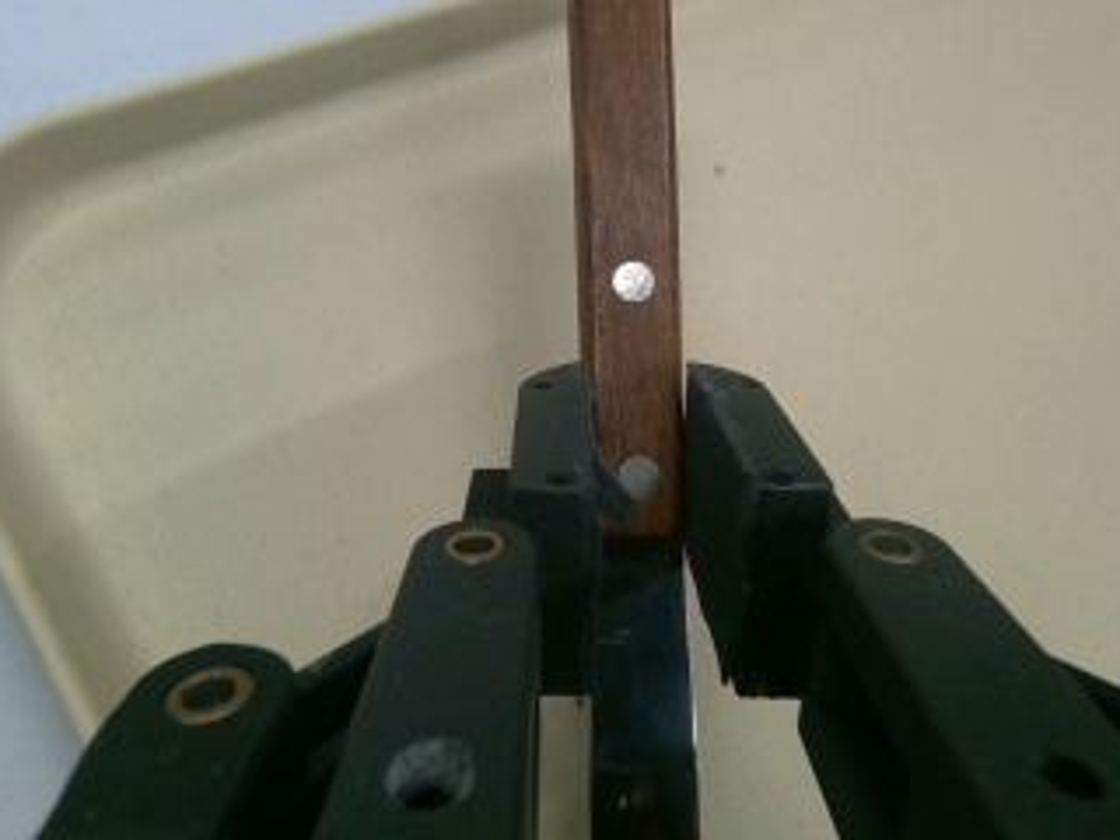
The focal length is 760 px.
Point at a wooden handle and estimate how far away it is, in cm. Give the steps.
Location: (635, 166)
Opposite edges: (578, 271), (675, 267)
Size in the image = sqrt((675 - 578)^2 + (271 - 267)^2) = 97 px
True size: about 1.3 cm
Depth = focal length * true size / size in the image = 760 * 1.3 / 97 = 10.2 cm
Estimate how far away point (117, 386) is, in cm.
12.1
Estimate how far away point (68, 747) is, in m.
0.103
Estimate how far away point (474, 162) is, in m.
0.150
